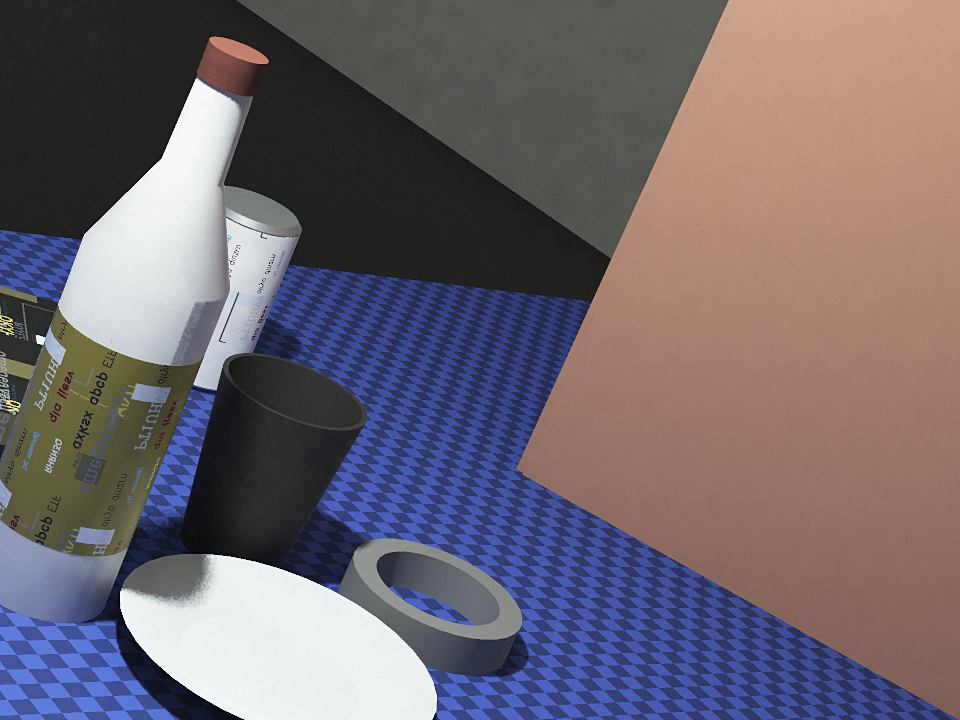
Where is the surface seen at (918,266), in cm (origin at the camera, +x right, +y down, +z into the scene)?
(27.8, -5.9, 150.2)

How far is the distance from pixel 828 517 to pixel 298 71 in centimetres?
416.6

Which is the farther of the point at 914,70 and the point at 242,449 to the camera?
the point at 914,70

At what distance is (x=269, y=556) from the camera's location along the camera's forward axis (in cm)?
131.8

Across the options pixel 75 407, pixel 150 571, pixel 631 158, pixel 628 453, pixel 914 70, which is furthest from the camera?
pixel 631 158

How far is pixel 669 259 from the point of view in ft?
5.128

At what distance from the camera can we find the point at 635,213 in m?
1.570

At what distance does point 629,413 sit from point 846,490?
154mm

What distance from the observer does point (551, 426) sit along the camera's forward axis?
161.5 centimetres

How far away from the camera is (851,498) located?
1545 millimetres

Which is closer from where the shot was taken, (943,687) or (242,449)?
(242,449)

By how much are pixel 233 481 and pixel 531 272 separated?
3.589m

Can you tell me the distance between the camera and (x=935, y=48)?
147.5 centimetres

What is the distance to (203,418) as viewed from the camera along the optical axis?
1498mm

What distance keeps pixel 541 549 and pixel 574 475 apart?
0.104 meters

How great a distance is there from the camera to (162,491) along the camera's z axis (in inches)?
54.26

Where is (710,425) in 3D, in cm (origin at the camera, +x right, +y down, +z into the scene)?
(15.3, 4.3, 157.2)

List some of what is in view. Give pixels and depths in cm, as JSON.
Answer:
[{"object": "bottle", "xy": [122, 359], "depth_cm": 113.9}]
